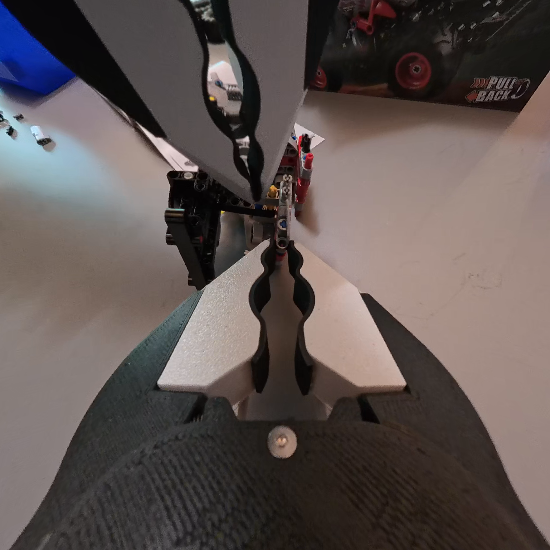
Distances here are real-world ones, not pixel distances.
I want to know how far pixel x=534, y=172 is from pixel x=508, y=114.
Approximately 7.5 centimetres
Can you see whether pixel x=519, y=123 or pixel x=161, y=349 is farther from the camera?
Pixel x=519, y=123
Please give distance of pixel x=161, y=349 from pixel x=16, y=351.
Approximately 19.6 centimetres
